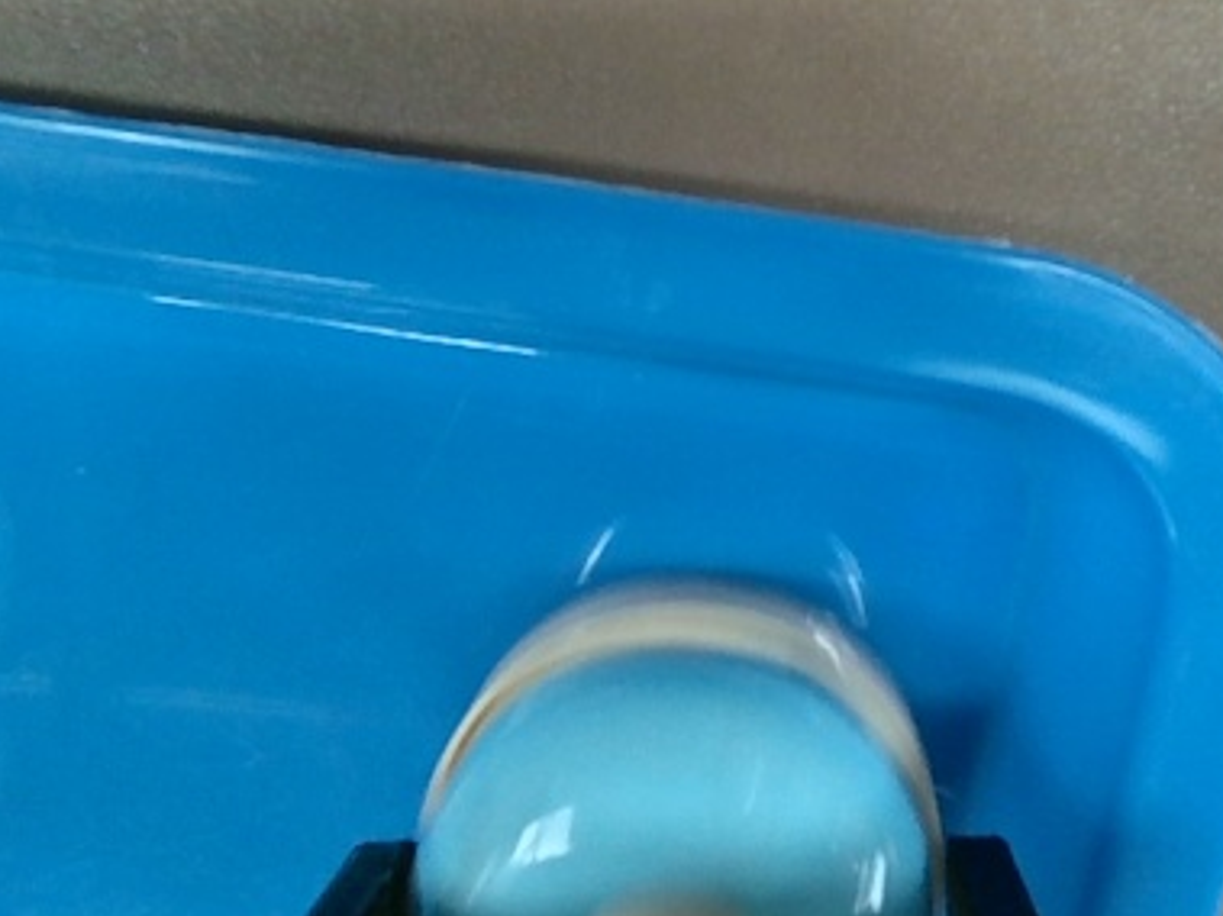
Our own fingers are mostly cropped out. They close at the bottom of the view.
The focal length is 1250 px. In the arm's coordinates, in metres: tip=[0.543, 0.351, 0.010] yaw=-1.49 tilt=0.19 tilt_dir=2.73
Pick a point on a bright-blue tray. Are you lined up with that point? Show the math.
Bright-blue tray: pixel (162, 459)
Going straight down, the gripper lands at: (679, 888)
Offset right in the picture: about -0.069 m
Offset up in the picture: about 0.055 m
Picture right, in the arm's axes = (cos(yaw), sin(yaw)) = (cos(-1.49), sin(-1.49)) = (0.081, -0.997)
Picture up, in the arm's axes = (-sin(yaw), cos(yaw)) = (0.997, 0.081)
Move = offset right * picture right + offset up * picture up = -0.069 * (0.081, -0.997) + 0.055 * (0.997, 0.081) = (0.049, 0.073) m
New position = tip + move = (0.543, 0.351) + (0.049, 0.073) = (0.592, 0.424) m
Length of the move = sqrt(0.049^2 + 0.073^2) = 0.088 m
Lined up (within 0.02 m)? 0.088 >= 0.02, so no
